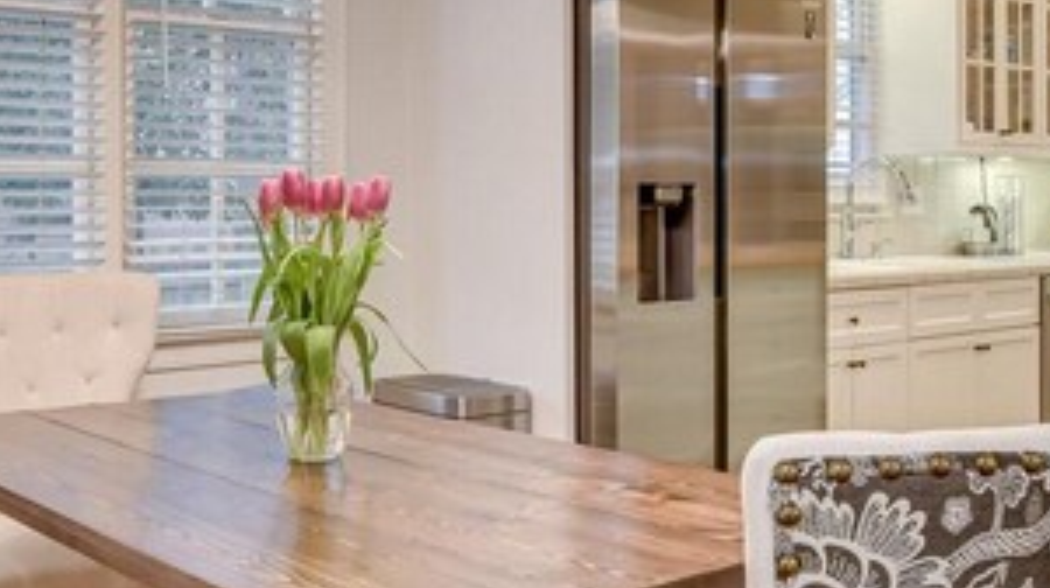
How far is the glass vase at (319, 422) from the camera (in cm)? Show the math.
Opposite edges: (330, 371), (330, 464)
Actual span ≈ 14.7 cm
Span in pixels = 464 − 371 = 93 px
Focal length ≈ 1280 px
Distance from the camera = focal length × actual span / span in pixels = 1280 × 14.7 / 93 = 202.3 cm
